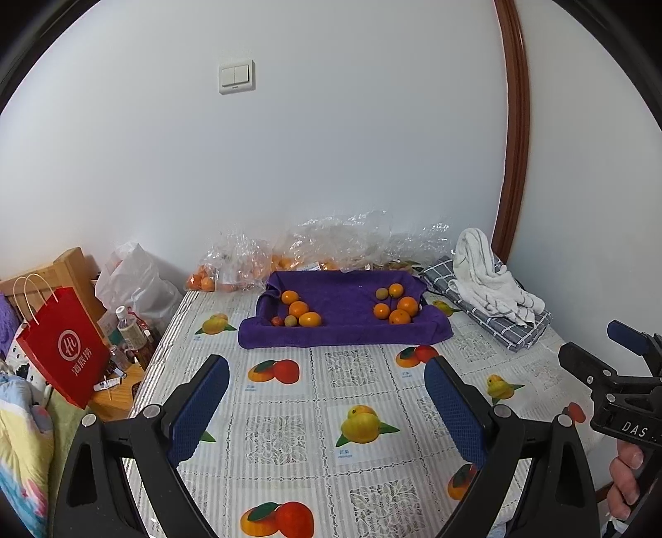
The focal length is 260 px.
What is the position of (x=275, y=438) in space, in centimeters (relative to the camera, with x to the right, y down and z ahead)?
(-6.8, 19.7, 28.5)

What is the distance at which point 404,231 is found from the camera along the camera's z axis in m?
0.694

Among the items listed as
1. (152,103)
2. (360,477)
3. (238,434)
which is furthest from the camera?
(152,103)

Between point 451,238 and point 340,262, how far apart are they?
1.006 feet

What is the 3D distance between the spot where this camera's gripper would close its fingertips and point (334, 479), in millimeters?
220

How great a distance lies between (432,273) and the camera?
1.966ft

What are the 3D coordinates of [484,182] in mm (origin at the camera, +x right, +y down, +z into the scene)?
(485, -322, 629)

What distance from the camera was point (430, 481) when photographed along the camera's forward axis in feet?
0.737

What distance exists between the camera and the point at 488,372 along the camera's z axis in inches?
14.43

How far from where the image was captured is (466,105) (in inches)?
19.66

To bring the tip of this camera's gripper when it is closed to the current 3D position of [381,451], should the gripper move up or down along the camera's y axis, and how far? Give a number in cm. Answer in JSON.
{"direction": "down", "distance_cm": 17.3}

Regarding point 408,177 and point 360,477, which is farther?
point 408,177

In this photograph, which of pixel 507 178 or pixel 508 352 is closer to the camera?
pixel 508 352

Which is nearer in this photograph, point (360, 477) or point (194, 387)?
point (194, 387)

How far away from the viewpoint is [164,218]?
0.601 metres

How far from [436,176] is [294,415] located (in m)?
0.667

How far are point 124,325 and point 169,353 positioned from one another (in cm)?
20.7

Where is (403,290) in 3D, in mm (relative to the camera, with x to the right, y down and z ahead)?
(176, 7, 572)

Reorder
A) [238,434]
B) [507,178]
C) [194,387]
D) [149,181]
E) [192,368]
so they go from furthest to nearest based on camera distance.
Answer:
[507,178], [149,181], [192,368], [238,434], [194,387]

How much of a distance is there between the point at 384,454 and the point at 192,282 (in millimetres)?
559

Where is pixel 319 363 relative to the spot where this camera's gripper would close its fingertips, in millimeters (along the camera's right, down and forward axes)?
(-13, 90, 277)

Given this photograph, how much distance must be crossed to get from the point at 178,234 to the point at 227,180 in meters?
0.217

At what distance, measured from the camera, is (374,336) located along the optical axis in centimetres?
43.7

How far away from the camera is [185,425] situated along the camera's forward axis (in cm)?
6.5

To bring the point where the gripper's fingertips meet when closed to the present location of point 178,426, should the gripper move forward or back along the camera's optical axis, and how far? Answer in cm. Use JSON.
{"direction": "back", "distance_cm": 6.9}

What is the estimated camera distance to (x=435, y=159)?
0.590m

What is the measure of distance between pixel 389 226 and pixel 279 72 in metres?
0.481
